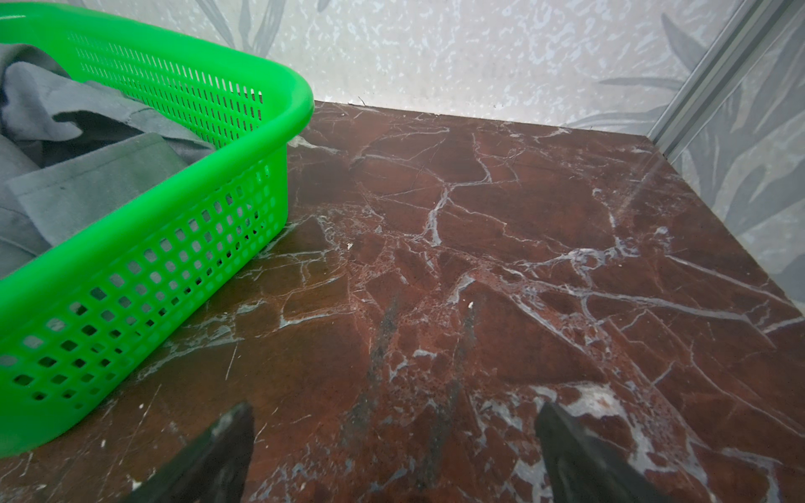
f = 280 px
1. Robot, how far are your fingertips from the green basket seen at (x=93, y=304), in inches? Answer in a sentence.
From the fingertips, the distance to the green basket seen at (x=93, y=304) comes to 5.1 in.
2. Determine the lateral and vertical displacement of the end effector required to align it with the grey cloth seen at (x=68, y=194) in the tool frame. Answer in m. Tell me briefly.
You'd move 0.158 m left and 0.049 m up.
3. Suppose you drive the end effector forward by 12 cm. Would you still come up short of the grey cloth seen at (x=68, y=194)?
No.
